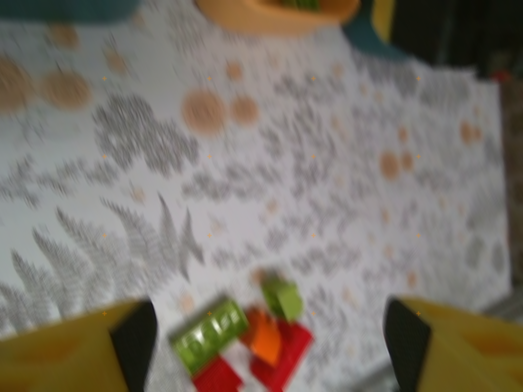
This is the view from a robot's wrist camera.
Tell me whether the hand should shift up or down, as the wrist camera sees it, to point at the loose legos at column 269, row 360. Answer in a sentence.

In my own camera frame, to point at the loose legos at column 269, row 360 I have to go down.

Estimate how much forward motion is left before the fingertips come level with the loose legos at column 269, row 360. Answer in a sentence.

In the gripper's forward direction, the gap from the tips to the loose legos at column 269, row 360 measures 119 mm.

